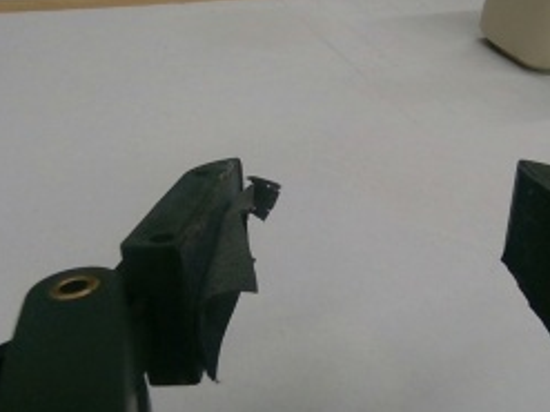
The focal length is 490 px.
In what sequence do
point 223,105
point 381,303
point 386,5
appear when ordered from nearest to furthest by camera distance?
1. point 381,303
2. point 223,105
3. point 386,5

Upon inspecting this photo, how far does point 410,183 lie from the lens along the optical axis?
0.229m

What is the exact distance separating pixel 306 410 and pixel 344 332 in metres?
0.031

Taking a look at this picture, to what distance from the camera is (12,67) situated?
0.320m

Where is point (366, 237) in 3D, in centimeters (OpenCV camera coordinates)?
(3.9, 1.3, 20.1)

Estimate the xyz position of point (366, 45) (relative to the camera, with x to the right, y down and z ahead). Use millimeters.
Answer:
(68, -119, 357)

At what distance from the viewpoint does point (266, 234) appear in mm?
204

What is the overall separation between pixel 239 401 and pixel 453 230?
116 mm

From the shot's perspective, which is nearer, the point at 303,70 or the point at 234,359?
the point at 234,359

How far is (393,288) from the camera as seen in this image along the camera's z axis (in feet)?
0.589

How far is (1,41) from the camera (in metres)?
0.350

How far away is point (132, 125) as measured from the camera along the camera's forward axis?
0.270 metres

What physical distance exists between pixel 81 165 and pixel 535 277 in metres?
0.207

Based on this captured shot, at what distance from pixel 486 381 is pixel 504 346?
17mm

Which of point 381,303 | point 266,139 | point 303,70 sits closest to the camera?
point 381,303

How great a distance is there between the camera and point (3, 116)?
0.276 metres

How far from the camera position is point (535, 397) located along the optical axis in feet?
0.467

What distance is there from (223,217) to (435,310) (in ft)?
0.343

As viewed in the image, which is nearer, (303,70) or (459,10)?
(303,70)

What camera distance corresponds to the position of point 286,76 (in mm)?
317

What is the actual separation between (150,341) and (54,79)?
0.880 feet

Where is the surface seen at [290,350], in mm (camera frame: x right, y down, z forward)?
(5, 48, 160)

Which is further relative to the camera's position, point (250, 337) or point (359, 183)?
point (359, 183)
